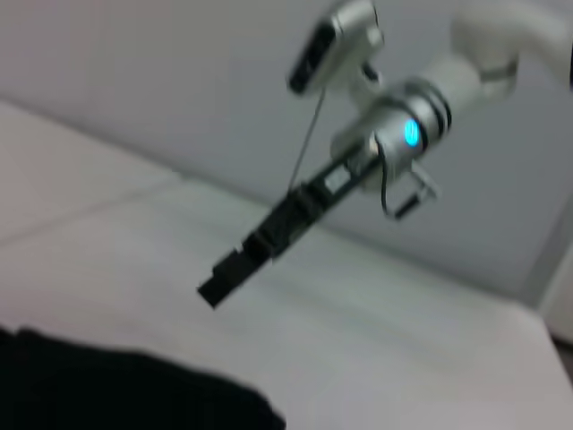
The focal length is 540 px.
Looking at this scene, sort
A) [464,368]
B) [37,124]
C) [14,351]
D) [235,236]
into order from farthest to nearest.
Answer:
[37,124] → [235,236] → [464,368] → [14,351]

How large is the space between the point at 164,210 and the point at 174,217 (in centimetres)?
2.3

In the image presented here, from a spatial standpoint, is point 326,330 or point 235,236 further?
point 235,236

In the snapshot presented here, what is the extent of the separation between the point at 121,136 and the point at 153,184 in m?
0.14

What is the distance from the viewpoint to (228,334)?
1.659 feet

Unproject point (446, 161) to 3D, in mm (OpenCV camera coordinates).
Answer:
(250, -85, 825)

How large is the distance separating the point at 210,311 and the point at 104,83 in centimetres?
54.0

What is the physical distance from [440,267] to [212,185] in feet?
1.29

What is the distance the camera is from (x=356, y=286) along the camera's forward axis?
72.0cm

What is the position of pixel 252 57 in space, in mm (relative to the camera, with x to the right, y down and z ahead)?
(-44, -249, 849)

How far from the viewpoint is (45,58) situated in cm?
92.3

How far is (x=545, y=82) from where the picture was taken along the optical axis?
0.77 m

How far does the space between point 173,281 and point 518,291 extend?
554 millimetres

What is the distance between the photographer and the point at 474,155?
81.4 cm

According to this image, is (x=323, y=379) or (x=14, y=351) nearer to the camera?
(x=14, y=351)

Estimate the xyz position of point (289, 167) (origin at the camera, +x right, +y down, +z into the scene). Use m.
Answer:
(0.015, -0.081, 0.879)

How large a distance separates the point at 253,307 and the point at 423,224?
1.266 ft

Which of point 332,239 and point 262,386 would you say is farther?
point 332,239

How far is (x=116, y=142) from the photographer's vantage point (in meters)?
0.94

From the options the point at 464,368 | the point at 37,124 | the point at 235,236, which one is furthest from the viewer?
the point at 37,124

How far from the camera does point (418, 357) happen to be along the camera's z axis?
58.5 centimetres

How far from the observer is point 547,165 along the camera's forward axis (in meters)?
0.80

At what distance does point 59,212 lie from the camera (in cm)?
63.9
